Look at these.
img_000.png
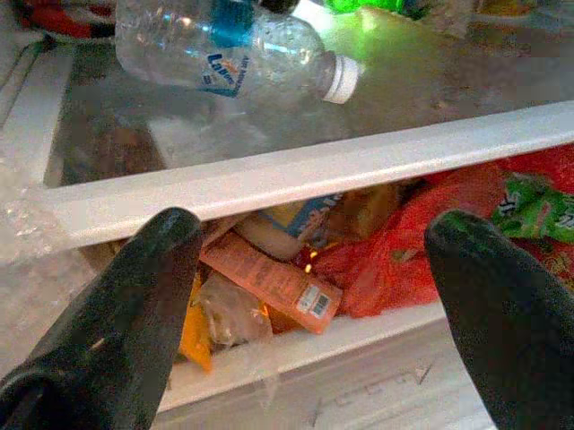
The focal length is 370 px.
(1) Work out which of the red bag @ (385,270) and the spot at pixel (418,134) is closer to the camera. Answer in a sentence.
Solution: Between the red bag @ (385,270) and the spot at pixel (418,134), the one closer to the camera is the spot at pixel (418,134).
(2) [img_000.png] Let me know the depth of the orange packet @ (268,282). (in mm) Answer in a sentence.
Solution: The depth of the orange packet @ (268,282) is 349 mm.
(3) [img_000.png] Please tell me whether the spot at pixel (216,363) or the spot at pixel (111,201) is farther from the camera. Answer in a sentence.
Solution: For the spot at pixel (216,363) versus the spot at pixel (111,201), the deeper object is the spot at pixel (216,363).
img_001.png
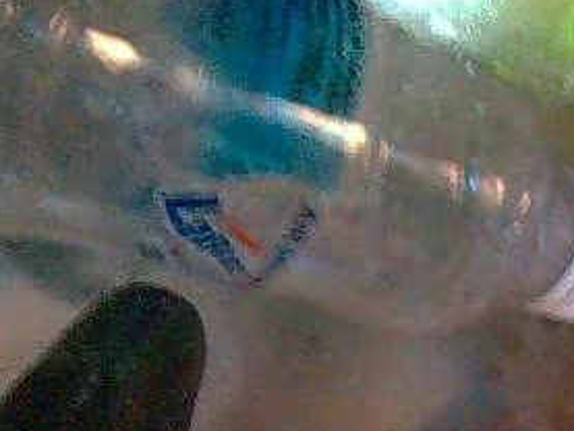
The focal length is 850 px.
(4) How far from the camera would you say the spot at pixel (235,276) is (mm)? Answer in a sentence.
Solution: The depth of the spot at pixel (235,276) is 139 mm.
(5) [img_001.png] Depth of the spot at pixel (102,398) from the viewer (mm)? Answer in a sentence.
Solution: The spot at pixel (102,398) appears at a camera distance of 76 mm.
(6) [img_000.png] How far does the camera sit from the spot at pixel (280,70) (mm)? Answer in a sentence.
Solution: Relative to the camera, the spot at pixel (280,70) sits at a depth of 222 mm.
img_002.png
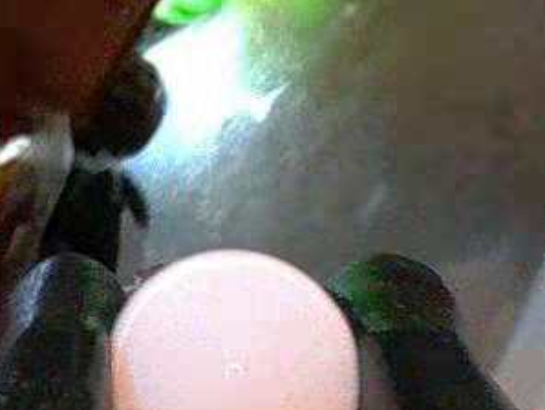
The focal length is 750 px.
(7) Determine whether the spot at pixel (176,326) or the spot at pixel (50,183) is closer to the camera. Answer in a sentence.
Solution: Between the spot at pixel (50,183) and the spot at pixel (176,326), the nearer to the camera turns out to be the spot at pixel (176,326).
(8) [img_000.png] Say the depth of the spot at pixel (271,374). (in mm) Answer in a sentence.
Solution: The camera is separated from the spot at pixel (271,374) by 339 mm.
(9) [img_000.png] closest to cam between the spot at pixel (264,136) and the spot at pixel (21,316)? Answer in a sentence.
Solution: In the comparison between the spot at pixel (264,136) and the spot at pixel (21,316), the closer to the camera is the spot at pixel (21,316).
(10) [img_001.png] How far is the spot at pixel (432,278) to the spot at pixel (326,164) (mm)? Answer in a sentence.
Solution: Taking depth into account, the spot at pixel (432,278) and the spot at pixel (326,164) are 31 mm apart.
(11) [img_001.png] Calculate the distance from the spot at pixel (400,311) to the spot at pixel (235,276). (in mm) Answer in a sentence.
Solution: The spot at pixel (235,276) lies at a distance from the spot at pixel (400,311) of about 30 mm.
